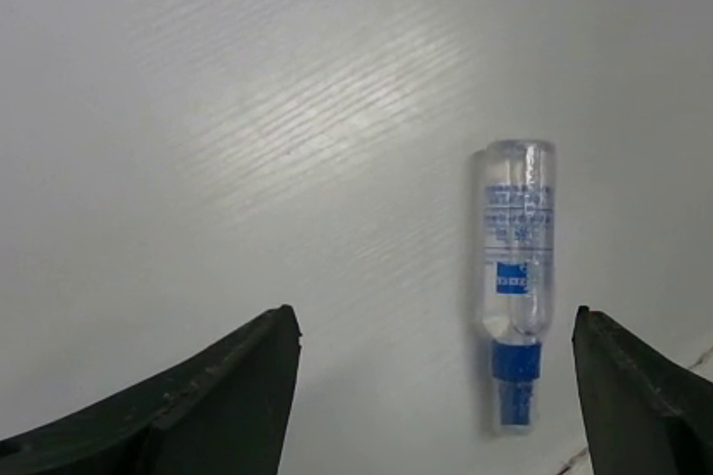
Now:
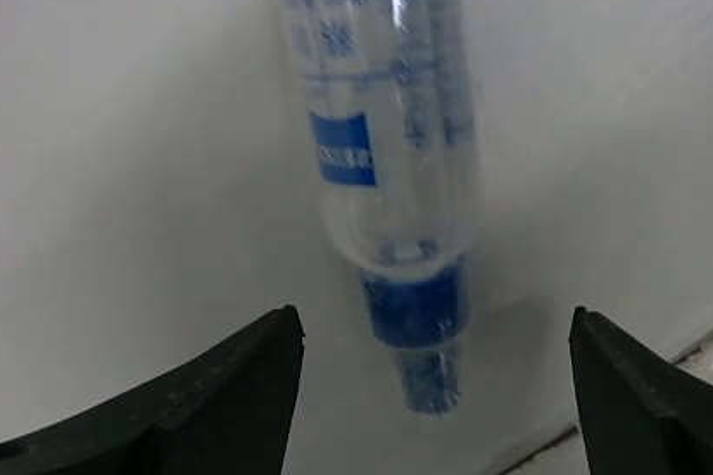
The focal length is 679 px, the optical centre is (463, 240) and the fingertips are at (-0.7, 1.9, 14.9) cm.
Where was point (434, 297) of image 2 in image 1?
[527, 355]
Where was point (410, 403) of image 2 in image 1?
[503, 419]
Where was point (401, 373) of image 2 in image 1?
[501, 398]
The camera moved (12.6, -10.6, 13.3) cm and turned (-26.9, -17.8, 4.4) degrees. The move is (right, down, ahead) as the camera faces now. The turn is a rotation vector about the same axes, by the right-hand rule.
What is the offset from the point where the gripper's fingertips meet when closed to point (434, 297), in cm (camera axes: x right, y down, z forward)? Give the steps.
Match in image 1: (527, 355)
Lens distortion: small
Without the rotation = (527, 355) rotated by (26.9, 17.8, -4.4) degrees = (761, 7)
Shift in x = 761 − 434 = 327 px
Pixels from centre = 761 − 463 = 298 px
Depth = (focal length × move right − pixels from centre × move ahead) ÷ shift = (679 × 12.6 − 298 × 13.3) ÷ 327 = (8555.4 − 3963.4) ÷ 327 = 4592 ÷ 327 = 14.0 cm
Right of the camera = (x − centre x) × depth ÷ focal length = (434 − 463) × 14.0 ÷ 679 = -0.6 cm
Down from the camera = (y − centre y) × depth ÷ focal length = (297 − 240) × 14.0 ÷ 679 = 1.2 cm
From the fingertips = (right, down, depth) − fingertips = (-0.6, 1.2, 14.0) − (-0.7, 1.9, 14.9) = (0.1, -0.7, -0.9) cm
Between the fingers? maybe
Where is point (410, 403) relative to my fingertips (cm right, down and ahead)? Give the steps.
Match in image 1: (503, 419)
Lens distortion: small
Without the rotation = (503, 419) rotated by (26.9, 17.8, -4.4) degrees = (730, 80)
Shift in y = 80 − 403 = -323 px
Pixels from centre = 80 − 240 = -160 px
Depth = (focal length × move down − pixels from centre × move ahead) ÷ shift = (679 × (-10.6) − (-160) × 13.3) ÷ (-323) = (-7197.4 − (-2128)) ÷ (-323) = -5069.4 ÷ (-323) = 15.7 cm
Right of the camera = (x − centre x) × depth ÷ focal length = (410 − 463) × 15.7 ÷ 679 = -1.2 cm
Down from the camera = (y − centre y) × depth ÷ focal length = (403 − 240) × 15.7 ÷ 679 = 3.8 cm
From the fingertips = (right, down, depth) − fingertips = (-1.2, 3.8, 15.7) − (-0.7, 1.9, 14.9) = (-0.5, 1.9, 0.8) cm
Between the fingers? no
